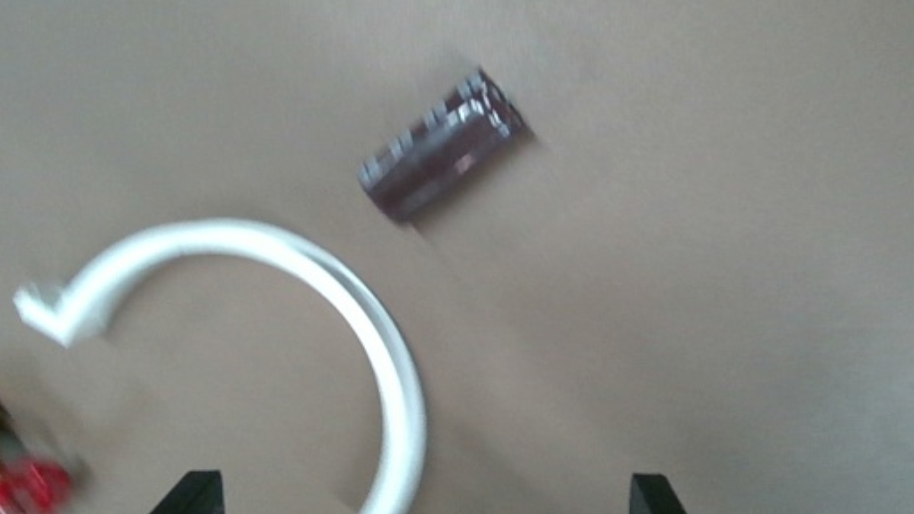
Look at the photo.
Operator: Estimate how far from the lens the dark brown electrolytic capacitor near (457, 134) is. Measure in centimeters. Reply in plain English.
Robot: It's roughly 25.3 centimeters from the lens.
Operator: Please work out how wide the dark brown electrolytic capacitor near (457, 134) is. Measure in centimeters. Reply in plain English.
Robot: I'd put it at 2.6 centimeters.
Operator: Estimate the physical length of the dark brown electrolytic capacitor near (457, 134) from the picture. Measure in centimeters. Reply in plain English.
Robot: Estimated 6.1 centimeters.
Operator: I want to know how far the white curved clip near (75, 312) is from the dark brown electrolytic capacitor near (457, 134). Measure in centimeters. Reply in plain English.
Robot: Somewhere around 17.6 centimeters.
